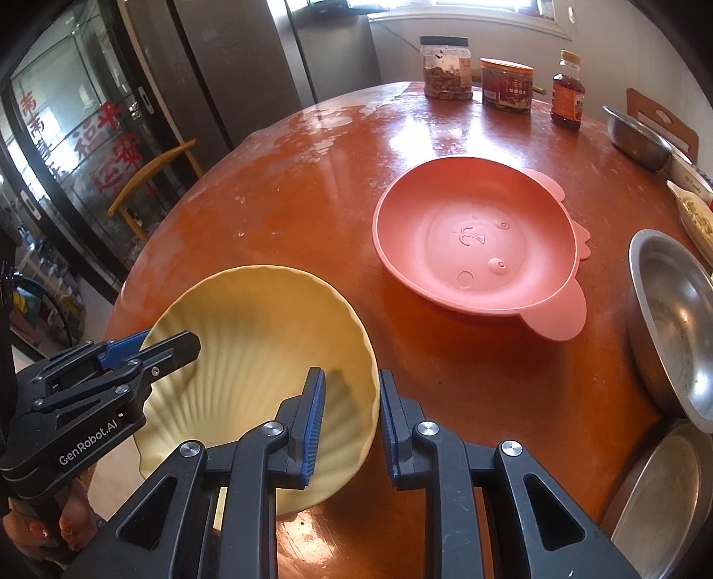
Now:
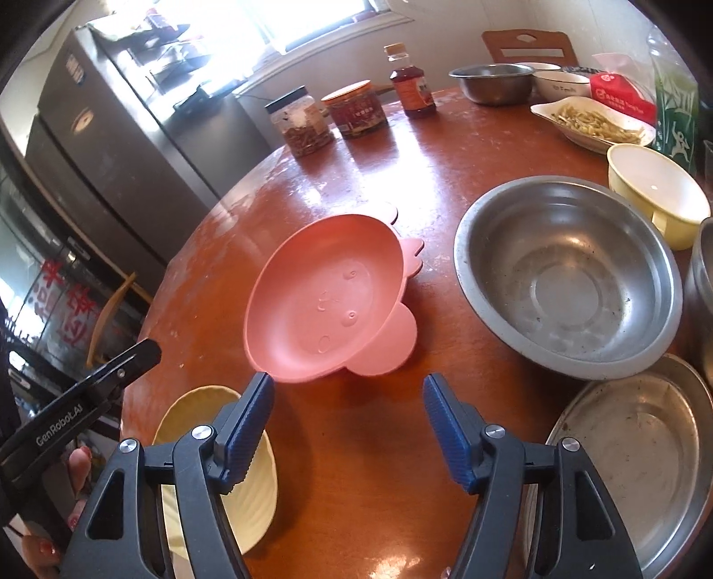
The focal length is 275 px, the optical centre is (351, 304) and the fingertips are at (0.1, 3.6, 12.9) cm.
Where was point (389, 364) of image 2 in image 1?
[563, 334]
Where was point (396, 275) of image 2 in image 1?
[561, 252]
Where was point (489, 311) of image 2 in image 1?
[654, 328]
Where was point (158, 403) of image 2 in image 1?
[190, 269]
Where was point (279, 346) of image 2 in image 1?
[414, 254]
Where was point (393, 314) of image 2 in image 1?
[566, 287]
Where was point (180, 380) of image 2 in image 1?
[236, 250]
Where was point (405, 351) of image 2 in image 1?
[575, 328]
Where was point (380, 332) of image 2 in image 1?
[557, 298]
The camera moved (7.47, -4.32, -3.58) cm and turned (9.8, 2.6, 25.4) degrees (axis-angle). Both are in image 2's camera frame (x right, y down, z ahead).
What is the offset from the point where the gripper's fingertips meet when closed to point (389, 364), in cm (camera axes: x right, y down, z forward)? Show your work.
In image 1: (563, 334)
Lens distortion: too large to triangulate
Depth ≈ 14.0 cm
Right of the camera = (x − centre x) × depth / focal length = (389 − 351) × 14.0 / 275 = 1.9 cm
Down from the camera = (y − centre y) × depth / focal length = (364 − 304) × 14.0 / 275 = 3.1 cm
From the fingertips = (right, down, depth) − fingertips = (1.9, 3.1, 14.0) − (0.1, 3.6, 12.9) = (1.8, -0.5, 1.1) cm
Would closing now pinch that exact spot? maybe
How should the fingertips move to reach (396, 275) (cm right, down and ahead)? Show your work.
In image 1: (561, 252)
Lens distortion: too large to triangulate
Depth ≈ 18.6 cm
Right of the camera = (x − centre x) × depth / focal length = (396 − 351) × 18.6 / 275 = 3.0 cm
Down from the camera = (y − centre y) × depth / focal length = (275 − 304) × 18.6 / 275 = -2.0 cm
From the fingertips = (right, down, depth) − fingertips = (3.0, -2.0, 18.6) − (0.1, 3.6, 12.9) = (2.9, -5.6, 5.7) cm
Would closing now pinch that exact spot? no
